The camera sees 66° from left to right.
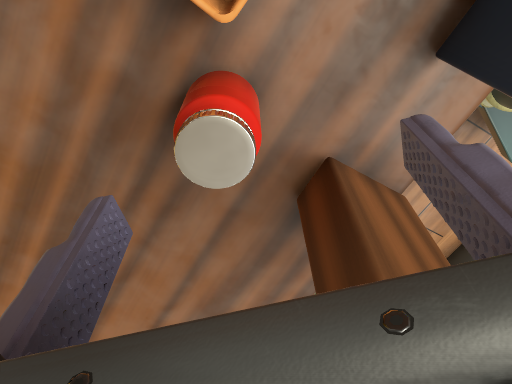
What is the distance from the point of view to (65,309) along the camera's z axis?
111mm

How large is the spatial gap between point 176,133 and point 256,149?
6.0 centimetres

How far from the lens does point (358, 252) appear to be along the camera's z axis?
0.867 feet

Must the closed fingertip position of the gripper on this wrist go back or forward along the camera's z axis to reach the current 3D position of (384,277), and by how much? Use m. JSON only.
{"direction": "forward", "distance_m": 0.086}

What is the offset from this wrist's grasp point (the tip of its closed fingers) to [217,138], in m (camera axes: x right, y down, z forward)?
(-0.026, -0.031, 0.112)

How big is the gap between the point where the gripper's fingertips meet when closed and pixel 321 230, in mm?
185

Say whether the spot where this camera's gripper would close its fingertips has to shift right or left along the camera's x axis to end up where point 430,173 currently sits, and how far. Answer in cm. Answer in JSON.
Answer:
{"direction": "right", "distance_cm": 5.4}

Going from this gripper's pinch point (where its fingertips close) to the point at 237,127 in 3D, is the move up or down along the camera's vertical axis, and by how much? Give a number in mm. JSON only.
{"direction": "up", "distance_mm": 38}

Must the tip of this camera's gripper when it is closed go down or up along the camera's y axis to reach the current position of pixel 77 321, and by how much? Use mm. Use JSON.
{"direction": "down", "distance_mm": 42}

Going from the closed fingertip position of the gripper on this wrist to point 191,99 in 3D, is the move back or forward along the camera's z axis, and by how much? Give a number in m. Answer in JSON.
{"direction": "forward", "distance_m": 0.131}

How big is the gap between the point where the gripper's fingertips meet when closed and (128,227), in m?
0.056

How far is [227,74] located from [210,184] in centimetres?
10.2

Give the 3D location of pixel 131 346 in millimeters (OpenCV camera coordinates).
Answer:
(-21, 26, 67)

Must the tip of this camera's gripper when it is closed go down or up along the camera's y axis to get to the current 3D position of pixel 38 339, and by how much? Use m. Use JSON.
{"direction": "down", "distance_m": 0.041}

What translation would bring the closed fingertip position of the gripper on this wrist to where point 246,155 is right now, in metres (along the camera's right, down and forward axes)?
(-0.007, -0.020, 0.118)

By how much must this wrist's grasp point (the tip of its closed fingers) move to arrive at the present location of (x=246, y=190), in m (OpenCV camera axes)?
(-0.010, 0.003, 0.249)

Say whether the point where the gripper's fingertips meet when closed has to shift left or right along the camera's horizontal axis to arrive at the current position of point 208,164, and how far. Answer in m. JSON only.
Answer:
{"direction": "left", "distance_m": 0.033}

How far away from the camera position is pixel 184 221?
420 millimetres

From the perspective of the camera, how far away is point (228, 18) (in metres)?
0.245
